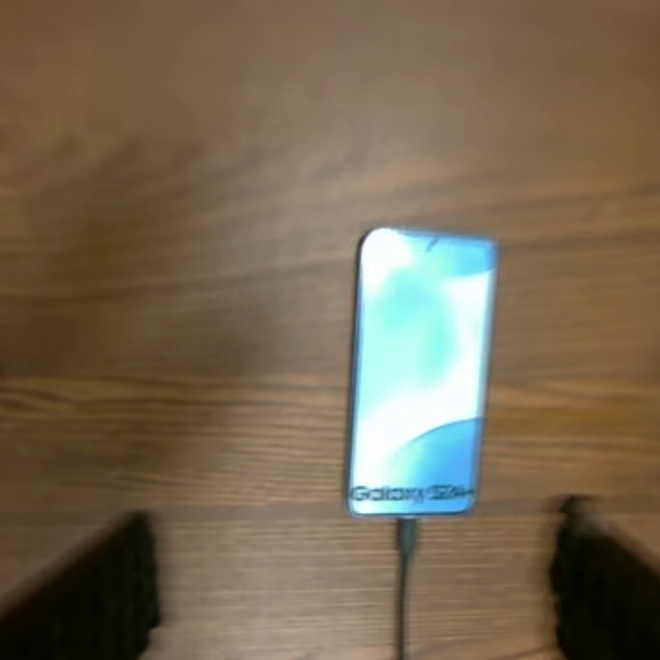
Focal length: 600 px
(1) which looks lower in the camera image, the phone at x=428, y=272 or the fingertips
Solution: The fingertips are lower in the camera image.
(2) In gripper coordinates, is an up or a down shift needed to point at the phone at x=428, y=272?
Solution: Move the gripper down.
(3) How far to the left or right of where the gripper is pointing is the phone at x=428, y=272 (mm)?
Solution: Something like 49 mm to the right.
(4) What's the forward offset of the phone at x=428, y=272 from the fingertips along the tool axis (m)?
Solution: Still 0.235 m.
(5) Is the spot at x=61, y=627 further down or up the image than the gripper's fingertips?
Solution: The spot at x=61, y=627 is further down in the image.
